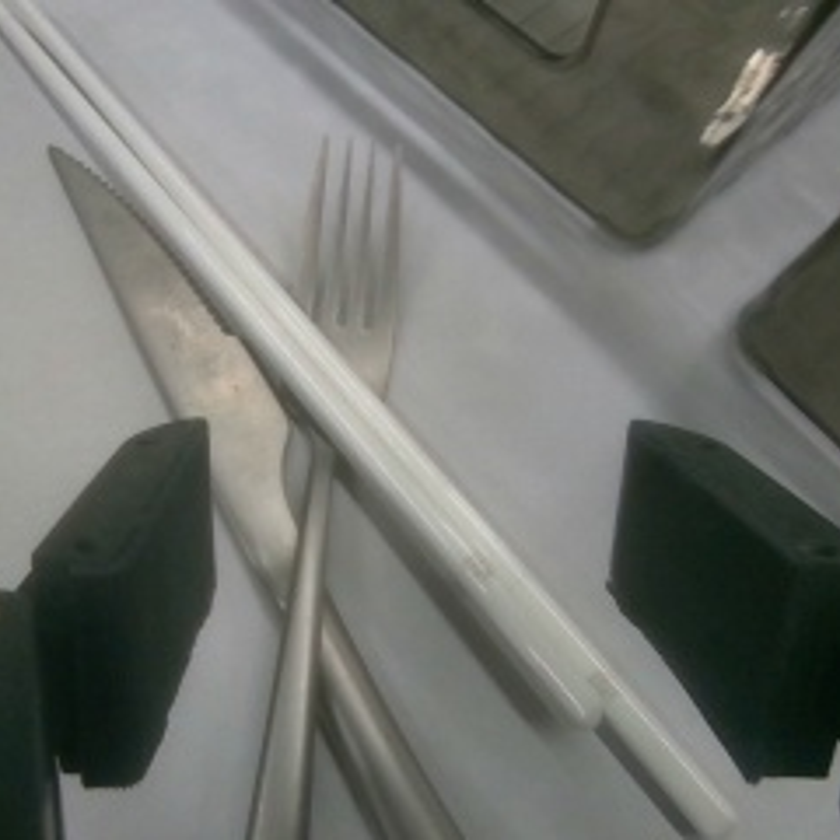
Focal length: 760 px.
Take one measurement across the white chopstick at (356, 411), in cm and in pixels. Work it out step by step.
True size ≈ 1.3 cm
Edge pixels: (329, 435), (374, 396)
Size in the image = √((374 - 329)² + (435 - 396)²) = 60 px
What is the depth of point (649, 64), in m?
0.14
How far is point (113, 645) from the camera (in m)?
0.07
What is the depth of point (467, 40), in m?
0.18
